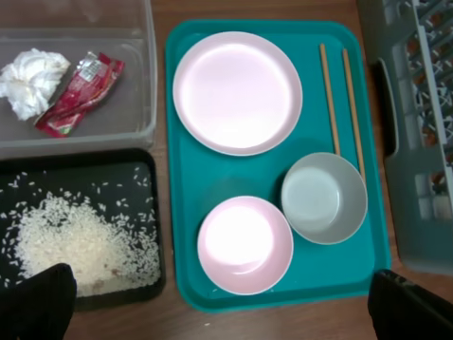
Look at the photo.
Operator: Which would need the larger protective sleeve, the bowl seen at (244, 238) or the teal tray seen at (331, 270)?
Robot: the teal tray
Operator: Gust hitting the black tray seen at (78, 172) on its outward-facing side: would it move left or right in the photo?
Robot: right
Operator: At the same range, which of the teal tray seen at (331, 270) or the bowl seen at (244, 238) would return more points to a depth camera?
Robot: the teal tray
